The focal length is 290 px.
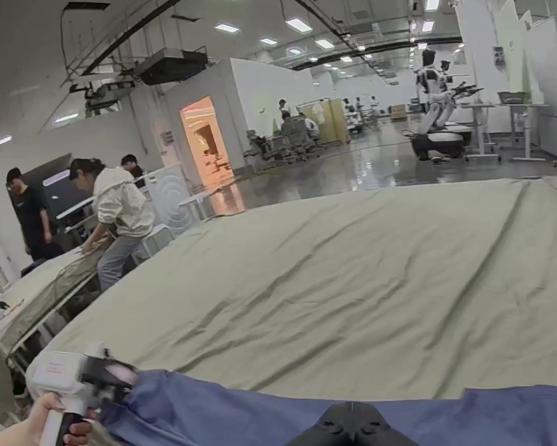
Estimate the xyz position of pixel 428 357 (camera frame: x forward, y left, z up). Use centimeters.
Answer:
(31.7, -19.0, -17.1)

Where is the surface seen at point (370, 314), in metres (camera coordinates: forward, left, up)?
(0.444, -0.147, -0.146)

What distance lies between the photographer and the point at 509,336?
0.29 m

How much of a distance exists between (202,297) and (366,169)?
12.941 feet

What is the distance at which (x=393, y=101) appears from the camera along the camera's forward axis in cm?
713.8

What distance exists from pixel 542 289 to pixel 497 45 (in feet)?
20.42

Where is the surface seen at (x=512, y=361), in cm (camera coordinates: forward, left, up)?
(25.3, -28.4, -16.2)

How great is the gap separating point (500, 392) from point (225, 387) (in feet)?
1.23

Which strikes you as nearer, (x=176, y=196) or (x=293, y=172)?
(x=176, y=196)

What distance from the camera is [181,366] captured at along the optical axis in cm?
47.2

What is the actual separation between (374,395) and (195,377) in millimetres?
297

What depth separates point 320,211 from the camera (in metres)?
1.09

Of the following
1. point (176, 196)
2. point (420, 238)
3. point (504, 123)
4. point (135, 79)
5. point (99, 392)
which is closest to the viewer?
point (99, 392)

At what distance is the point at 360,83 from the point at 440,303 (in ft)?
26.85

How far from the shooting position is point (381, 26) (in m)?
6.88

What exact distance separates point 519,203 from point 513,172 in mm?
2540

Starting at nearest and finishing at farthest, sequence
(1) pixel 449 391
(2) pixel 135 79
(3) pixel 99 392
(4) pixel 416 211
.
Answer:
(1) pixel 449 391 → (3) pixel 99 392 → (4) pixel 416 211 → (2) pixel 135 79

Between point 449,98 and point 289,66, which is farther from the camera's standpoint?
point 289,66

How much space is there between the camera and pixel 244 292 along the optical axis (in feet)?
2.18

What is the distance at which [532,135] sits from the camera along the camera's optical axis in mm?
3202

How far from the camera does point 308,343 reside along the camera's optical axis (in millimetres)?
426

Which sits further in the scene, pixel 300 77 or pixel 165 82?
pixel 300 77

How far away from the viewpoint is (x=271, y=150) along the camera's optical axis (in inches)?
278.82
